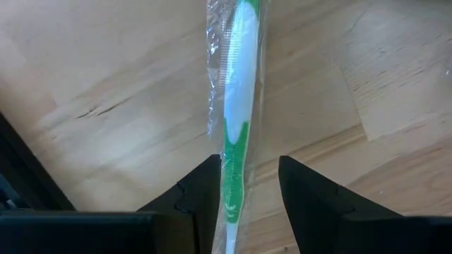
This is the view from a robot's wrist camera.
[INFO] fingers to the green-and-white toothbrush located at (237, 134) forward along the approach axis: 0.6 cm
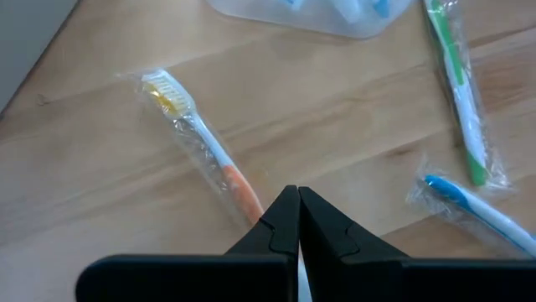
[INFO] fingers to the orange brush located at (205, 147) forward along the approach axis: 4.7 cm
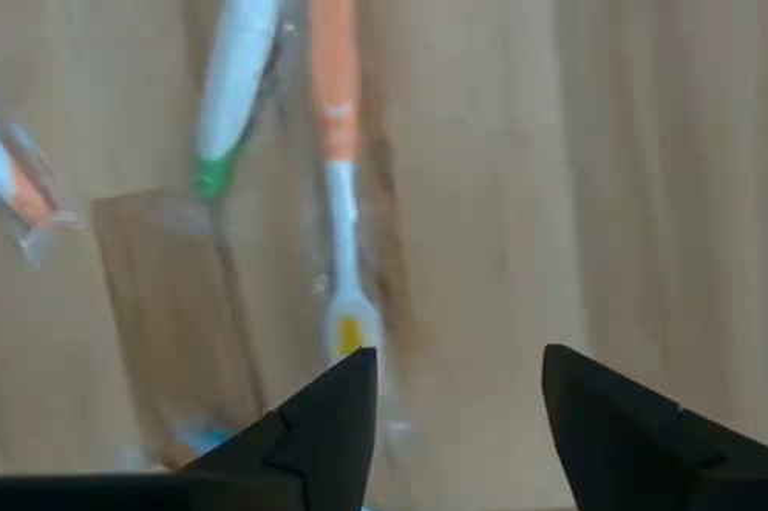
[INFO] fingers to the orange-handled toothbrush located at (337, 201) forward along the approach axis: 3.5 cm
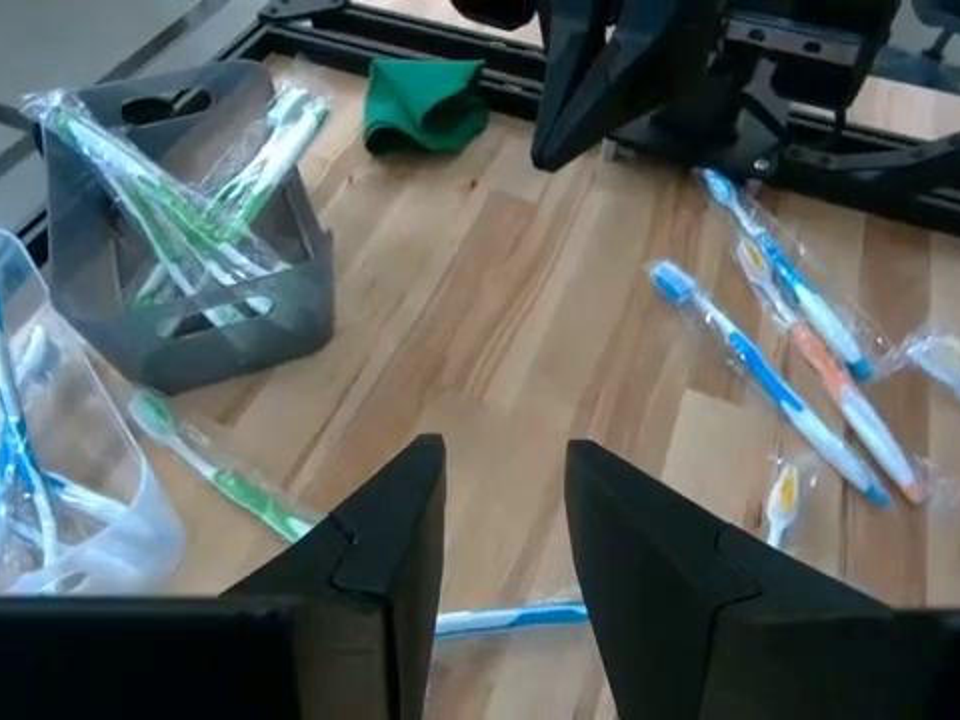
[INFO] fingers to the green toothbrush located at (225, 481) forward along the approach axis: 19.6 cm
